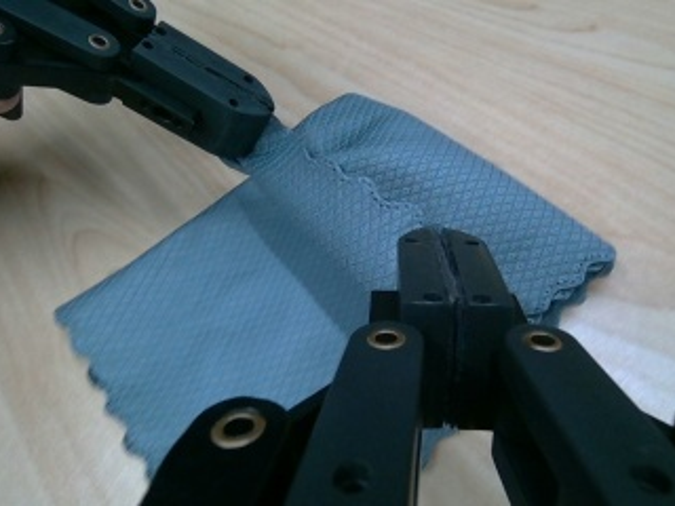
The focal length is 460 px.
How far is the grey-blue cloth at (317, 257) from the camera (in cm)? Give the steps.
Real size ≈ 15.5 cm
Opposite edges: (76, 348), (516, 182)
Size in the image = √((516 - 76)² + (348 - 182)²) = 470 px
Distance from the camera = focal length × real size / size in the image = 460 × 15.5 / 470 = 15.2 cm
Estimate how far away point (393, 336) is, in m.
0.072
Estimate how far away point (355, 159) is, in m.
0.149
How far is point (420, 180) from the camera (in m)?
0.139
